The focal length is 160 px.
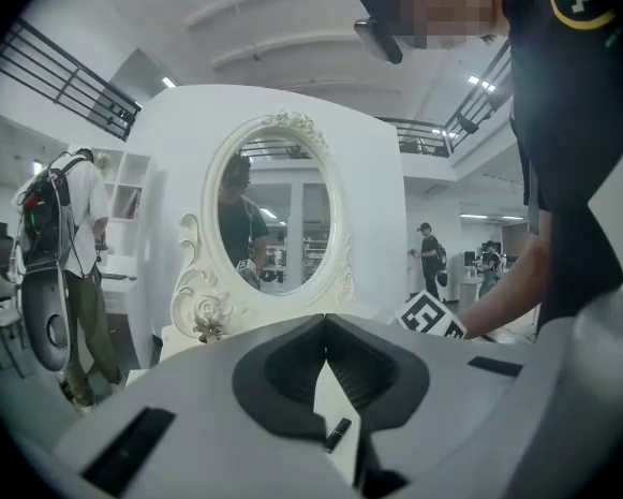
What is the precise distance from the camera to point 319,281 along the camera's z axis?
0.632 m

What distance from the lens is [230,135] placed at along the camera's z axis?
14.71 inches

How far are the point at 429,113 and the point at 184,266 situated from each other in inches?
234.64

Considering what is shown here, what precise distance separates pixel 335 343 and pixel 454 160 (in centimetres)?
378.1

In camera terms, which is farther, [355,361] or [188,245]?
[188,245]

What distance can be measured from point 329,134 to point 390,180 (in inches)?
20.51

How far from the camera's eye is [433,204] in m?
3.495

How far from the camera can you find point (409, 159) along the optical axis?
2.417 metres

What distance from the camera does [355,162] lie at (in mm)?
919

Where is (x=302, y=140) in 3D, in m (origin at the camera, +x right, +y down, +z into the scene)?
(-0.038, -0.435, 0.564)

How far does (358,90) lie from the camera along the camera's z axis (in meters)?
3.342

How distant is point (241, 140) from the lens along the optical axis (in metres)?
0.397

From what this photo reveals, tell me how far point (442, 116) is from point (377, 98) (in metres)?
1.979

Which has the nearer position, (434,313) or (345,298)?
(434,313)

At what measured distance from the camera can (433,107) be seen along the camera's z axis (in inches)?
110.15

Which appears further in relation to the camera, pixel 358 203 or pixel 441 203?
pixel 441 203

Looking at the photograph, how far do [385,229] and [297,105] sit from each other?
117.9 centimetres

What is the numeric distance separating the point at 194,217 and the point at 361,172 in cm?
92.6

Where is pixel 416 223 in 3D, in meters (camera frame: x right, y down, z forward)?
(2.590, -0.610, 3.516)

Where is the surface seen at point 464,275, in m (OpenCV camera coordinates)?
(4.156, 0.778, 3.378)

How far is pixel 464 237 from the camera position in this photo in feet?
11.367

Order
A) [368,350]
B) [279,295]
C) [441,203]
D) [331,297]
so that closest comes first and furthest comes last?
[368,350] < [279,295] < [331,297] < [441,203]

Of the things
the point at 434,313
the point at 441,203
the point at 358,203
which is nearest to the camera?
the point at 434,313
